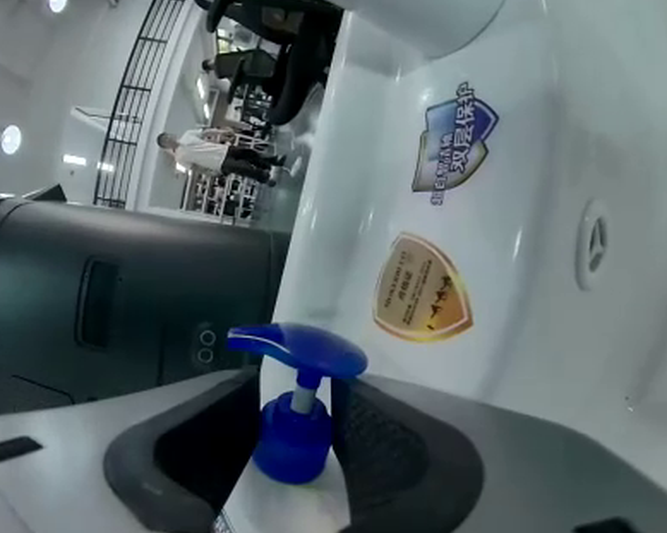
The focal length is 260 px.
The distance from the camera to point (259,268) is 0.4 m.
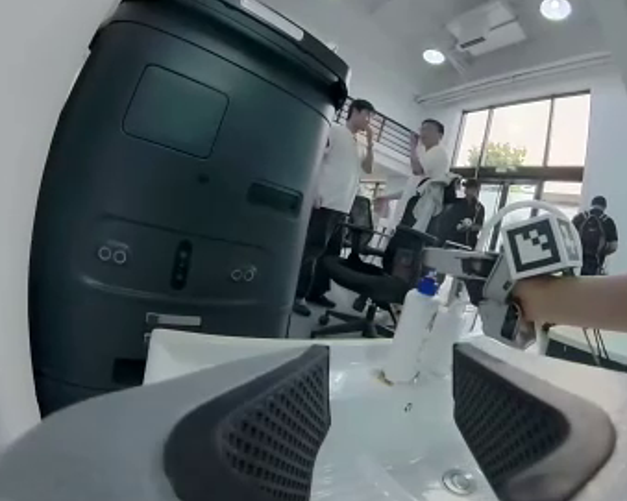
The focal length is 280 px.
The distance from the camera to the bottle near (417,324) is 0.4 m.
